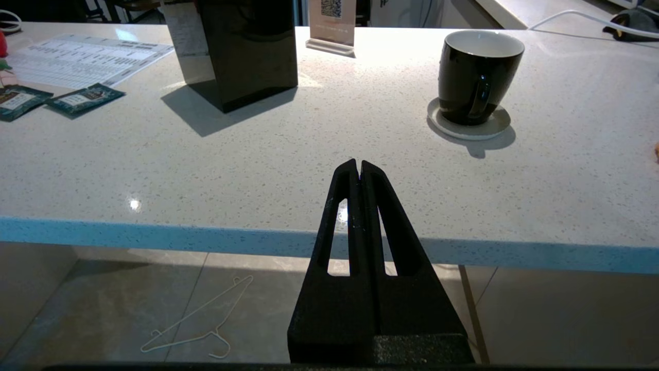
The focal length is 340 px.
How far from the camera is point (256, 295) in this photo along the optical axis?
123.6 centimetres

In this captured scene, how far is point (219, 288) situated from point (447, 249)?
1.114 meters

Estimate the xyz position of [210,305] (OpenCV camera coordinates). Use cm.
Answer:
(-42.2, 41.1, 120.7)

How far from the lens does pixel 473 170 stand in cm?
38.5

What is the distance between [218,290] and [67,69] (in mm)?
876

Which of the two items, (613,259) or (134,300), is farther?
(134,300)

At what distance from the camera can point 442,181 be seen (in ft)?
1.220

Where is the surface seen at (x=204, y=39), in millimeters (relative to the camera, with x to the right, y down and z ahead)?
(-153, -189, 413)

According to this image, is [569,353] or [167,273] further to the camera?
[167,273]

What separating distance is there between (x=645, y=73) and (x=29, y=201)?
3.035ft

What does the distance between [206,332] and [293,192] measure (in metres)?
0.986

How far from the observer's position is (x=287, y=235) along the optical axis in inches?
12.69

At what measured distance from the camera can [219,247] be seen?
0.338m

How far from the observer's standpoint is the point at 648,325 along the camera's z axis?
1.605 ft

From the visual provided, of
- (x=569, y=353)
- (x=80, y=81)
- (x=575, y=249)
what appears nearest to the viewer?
(x=575, y=249)

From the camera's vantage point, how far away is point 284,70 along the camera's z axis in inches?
20.28

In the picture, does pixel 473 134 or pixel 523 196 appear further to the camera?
pixel 473 134

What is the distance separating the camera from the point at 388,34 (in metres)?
0.731

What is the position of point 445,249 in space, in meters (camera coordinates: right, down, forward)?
(0.112, 0.054, 0.318)

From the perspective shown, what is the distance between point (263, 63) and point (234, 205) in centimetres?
24.3

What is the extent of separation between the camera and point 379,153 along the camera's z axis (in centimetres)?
41.1

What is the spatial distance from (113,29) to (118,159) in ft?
1.825

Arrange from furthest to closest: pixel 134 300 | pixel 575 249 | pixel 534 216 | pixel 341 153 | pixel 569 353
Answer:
1. pixel 134 300
2. pixel 569 353
3. pixel 341 153
4. pixel 534 216
5. pixel 575 249
